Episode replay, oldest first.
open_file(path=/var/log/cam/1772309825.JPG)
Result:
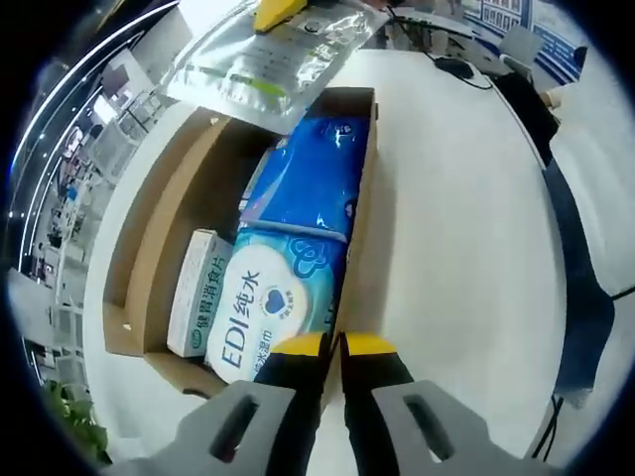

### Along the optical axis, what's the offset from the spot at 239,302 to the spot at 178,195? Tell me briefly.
25 mm farther.

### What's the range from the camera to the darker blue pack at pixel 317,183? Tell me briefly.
Somewhere near 162 mm.

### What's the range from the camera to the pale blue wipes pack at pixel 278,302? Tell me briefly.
Somewhere near 130 mm.

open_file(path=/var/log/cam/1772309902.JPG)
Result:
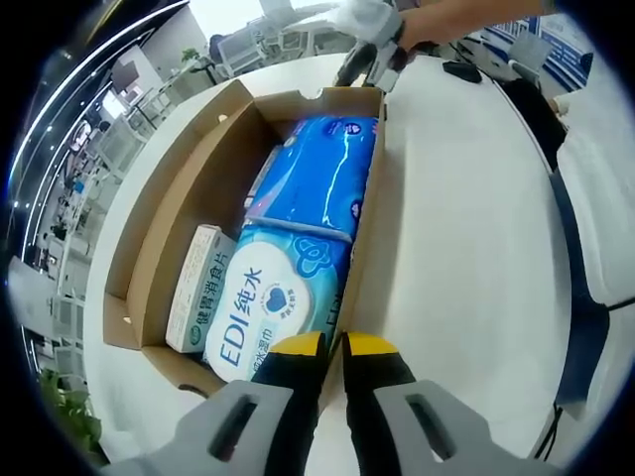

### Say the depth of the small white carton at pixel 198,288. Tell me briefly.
Estimated at 145 mm.

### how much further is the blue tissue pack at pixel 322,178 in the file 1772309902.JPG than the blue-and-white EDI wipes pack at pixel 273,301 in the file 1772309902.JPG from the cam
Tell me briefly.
Around 33 mm, I think.

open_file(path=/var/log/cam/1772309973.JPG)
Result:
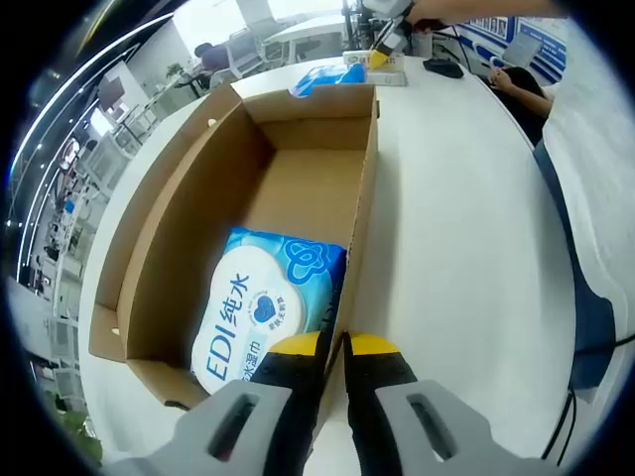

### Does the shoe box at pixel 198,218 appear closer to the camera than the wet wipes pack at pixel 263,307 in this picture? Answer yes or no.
no

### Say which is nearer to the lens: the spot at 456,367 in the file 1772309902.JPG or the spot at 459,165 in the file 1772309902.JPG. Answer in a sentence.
It's the spot at 456,367 in the file 1772309902.JPG.

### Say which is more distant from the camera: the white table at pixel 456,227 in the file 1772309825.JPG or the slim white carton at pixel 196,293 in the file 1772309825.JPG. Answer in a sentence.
That would be the white table.

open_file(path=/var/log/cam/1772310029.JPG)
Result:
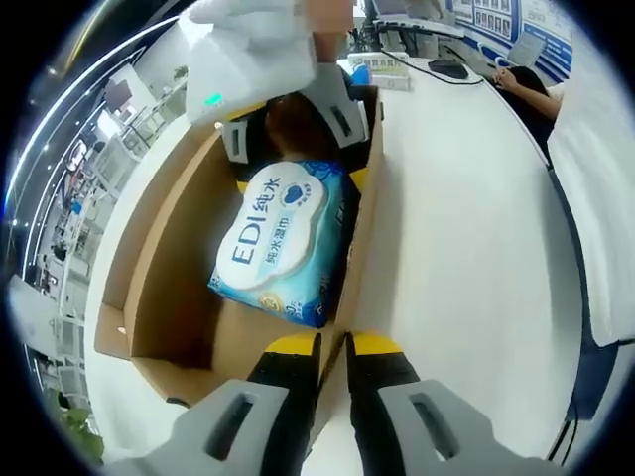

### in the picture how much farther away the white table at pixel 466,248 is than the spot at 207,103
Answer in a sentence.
The white table at pixel 466,248 sits 93 mm further back.

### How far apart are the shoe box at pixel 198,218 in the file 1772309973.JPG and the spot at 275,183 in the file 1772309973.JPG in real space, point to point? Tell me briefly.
Around 102 mm.

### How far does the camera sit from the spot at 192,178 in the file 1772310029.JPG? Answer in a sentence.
The spot at 192,178 in the file 1772310029.JPG sits about 157 mm away.

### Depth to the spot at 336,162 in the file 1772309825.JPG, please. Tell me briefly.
Close to 167 mm.

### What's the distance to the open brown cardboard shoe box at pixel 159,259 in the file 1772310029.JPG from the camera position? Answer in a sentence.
The open brown cardboard shoe box at pixel 159,259 in the file 1772310029.JPG sits about 132 mm away.

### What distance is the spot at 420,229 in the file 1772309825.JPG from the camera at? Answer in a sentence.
That's 195 mm.

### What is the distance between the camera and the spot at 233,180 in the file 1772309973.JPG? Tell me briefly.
Somewhere near 209 mm.

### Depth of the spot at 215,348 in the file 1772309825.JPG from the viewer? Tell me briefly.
Estimated at 125 mm.

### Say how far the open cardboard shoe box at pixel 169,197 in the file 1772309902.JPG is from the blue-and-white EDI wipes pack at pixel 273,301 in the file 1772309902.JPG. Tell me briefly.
Just about 219 mm.

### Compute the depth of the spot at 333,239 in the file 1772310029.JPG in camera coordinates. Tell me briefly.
152 mm.

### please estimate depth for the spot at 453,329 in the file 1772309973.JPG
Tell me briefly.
Close to 141 mm.

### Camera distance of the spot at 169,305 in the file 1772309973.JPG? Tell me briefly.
Depth: 139 mm.

